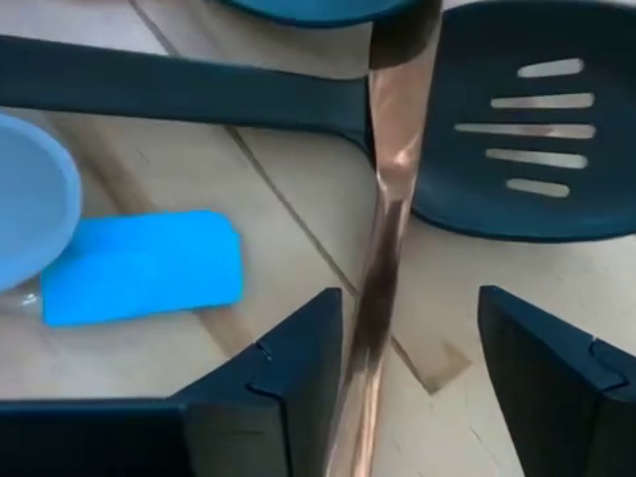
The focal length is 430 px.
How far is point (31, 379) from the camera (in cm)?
13.3
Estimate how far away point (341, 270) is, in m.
0.139
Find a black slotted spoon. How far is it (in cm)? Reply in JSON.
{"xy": [579, 126], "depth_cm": 13.3}
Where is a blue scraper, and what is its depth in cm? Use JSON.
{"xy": [142, 265], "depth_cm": 13.2}
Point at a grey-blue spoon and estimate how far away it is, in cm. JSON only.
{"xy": [4, 199], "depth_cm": 12.0}
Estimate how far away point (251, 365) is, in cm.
6.7
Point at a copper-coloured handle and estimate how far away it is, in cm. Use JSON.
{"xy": [387, 199], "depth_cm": 13.0}
